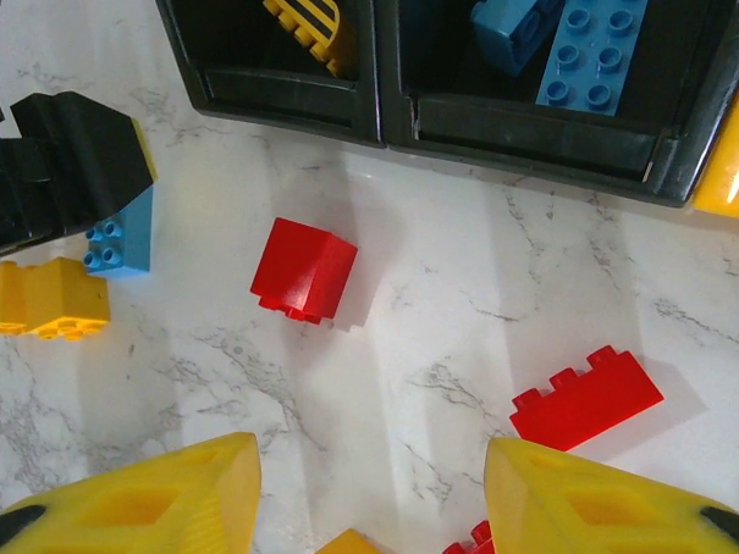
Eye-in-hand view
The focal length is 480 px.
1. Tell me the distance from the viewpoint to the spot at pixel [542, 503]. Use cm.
6.5 cm
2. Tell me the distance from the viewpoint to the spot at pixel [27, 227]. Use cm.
20.0 cm
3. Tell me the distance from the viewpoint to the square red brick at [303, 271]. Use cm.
21.8 cm
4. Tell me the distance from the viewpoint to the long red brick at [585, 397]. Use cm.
16.6 cm
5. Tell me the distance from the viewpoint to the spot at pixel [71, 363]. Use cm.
30.8 cm
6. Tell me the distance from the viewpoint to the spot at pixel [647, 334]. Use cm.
19.0 cm
